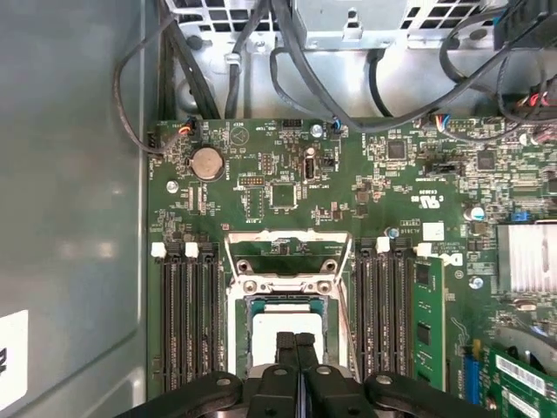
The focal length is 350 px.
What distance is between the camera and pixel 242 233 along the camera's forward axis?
0.720 ft

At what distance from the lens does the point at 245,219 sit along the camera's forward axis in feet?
0.733

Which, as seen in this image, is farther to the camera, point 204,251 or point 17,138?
point 204,251

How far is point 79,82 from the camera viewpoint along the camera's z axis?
0.509ft

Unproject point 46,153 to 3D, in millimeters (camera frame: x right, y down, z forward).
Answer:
(-89, -23, 133)

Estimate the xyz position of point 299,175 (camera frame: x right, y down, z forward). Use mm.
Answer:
(15, -24, 224)

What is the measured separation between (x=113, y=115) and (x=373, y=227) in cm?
16.7

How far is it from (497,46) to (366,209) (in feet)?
0.366

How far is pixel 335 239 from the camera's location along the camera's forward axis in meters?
0.221

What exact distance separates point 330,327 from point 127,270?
128mm

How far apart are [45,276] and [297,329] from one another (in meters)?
0.137

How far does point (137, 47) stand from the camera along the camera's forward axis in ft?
0.654

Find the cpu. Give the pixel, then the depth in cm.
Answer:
(265, 335), 21.1 cm

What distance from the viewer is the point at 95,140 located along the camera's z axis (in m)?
0.168

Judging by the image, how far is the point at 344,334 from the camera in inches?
8.55

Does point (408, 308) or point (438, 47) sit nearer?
point (408, 308)

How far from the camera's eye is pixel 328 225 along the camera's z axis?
0.222 m
